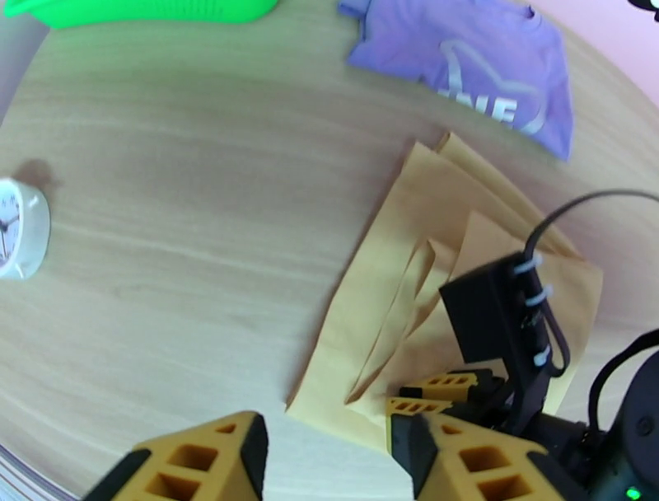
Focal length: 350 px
Depth-wise, of the spot at pixel 434,386 and the tan garment near 412,247, the nearer is the spot at pixel 434,386.
The image puts the lavender shirt near 478,66 at a depth of 0.243 m.
Of the spot at pixel 528,109 and the spot at pixel 525,321, the more distant from the viewpoint is the spot at pixel 528,109.
The depth of the spot at pixel 463,93 is 0.255 m.
The 3D distance between the spot at pixel 528,109 and the tan garment near 412,247 comes to 0.173 m.
As far as I can tell, the spot at pixel 267,269 is 0.243 m from the camera.
The distance between the camera and the spot at pixel 228,56 comes out to 0.250 m.
Along the camera's viewing axis, the spot at pixel 283,187 is 0.249 m out.
